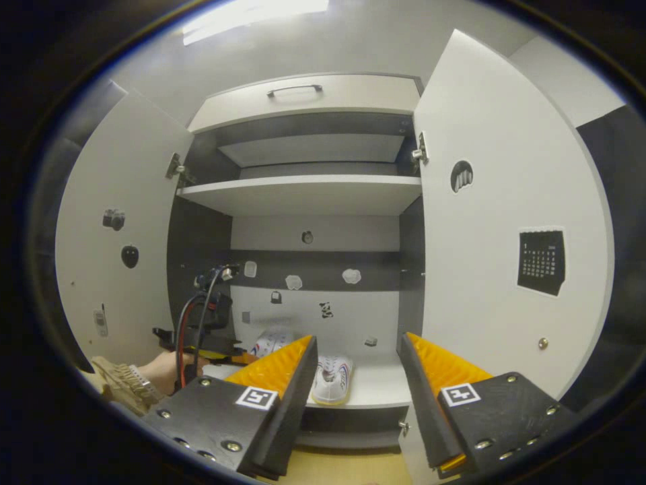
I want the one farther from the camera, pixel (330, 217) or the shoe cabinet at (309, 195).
pixel (330, 217)
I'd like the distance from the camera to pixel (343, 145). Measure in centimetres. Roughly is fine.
48
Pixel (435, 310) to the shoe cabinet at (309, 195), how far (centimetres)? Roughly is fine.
32
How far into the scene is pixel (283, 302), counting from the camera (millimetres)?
582
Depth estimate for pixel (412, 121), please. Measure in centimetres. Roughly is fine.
33
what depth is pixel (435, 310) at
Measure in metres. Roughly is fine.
0.23
